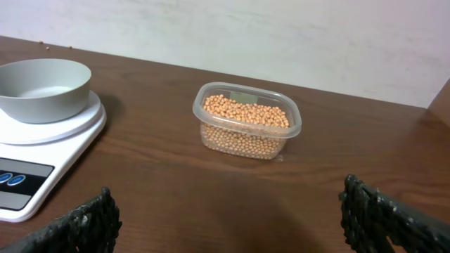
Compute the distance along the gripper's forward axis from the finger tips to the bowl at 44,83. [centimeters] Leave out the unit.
26.7
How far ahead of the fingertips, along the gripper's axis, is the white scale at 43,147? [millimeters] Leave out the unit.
171
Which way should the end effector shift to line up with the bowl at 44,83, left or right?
left
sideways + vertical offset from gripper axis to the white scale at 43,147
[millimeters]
left by 225 / down by 71
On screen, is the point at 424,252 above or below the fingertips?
below
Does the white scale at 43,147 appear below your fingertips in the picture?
no
